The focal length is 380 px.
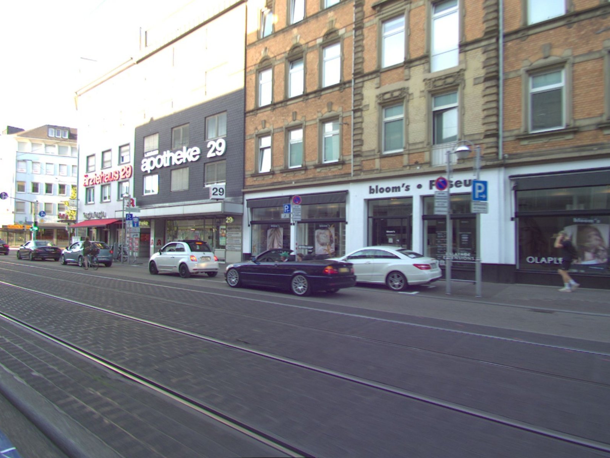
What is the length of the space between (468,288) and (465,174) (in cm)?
458

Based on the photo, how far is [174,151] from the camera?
27.2 meters

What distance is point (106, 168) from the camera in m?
34.3

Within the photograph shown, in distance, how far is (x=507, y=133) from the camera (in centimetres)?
1447

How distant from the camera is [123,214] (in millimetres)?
28313

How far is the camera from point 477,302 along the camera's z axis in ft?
34.8

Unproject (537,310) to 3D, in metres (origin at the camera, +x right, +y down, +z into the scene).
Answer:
(5.68, 1.93, 9.76)

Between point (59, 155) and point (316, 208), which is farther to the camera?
point (59, 155)

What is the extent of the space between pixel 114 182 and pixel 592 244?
33.1 meters

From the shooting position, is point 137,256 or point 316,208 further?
point 137,256

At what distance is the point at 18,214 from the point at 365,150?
5973cm

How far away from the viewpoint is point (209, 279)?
15028 mm

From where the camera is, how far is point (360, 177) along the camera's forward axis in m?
17.5

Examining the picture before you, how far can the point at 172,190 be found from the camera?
27.2 meters

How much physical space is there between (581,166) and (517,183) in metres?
1.84

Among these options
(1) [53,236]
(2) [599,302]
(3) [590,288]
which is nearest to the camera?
(2) [599,302]

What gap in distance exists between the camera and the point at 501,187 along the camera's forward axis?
14365 mm

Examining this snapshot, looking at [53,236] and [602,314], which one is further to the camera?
[53,236]

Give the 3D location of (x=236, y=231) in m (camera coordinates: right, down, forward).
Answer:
(-4.18, 0.12, 22.92)

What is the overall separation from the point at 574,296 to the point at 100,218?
137ft

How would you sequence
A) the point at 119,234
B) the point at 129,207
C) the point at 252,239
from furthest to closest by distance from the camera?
the point at 119,234 → the point at 129,207 → the point at 252,239

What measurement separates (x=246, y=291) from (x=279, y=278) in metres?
1.24

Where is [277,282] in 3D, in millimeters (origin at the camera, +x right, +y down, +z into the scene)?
(-794, 1490, 10895)
